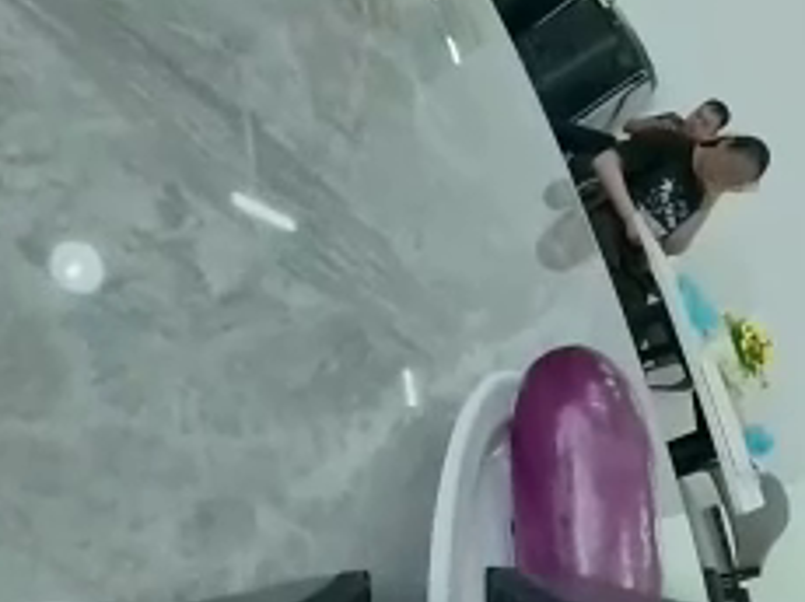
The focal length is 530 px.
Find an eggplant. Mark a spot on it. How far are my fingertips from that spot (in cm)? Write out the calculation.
Where the fingertips would meet: pixel (467, 562), depth ≈ 11.0 cm
Eggplant: pixel (582, 467), depth ≈ 15.7 cm
Ahead = object depth - fingertip depth = 15.7 - 11.0 = 4.7 cm
Right of the fingertips ≈ 3.9 cm
Down from the fingertips ≈ -0.8 cm
Distance = √(ahead² + right² + down²) = √(4.7² + 3.9² + (-0.8)²) = 6.2 cm
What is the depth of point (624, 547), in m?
0.148
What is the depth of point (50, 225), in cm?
9.1
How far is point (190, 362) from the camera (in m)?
0.107
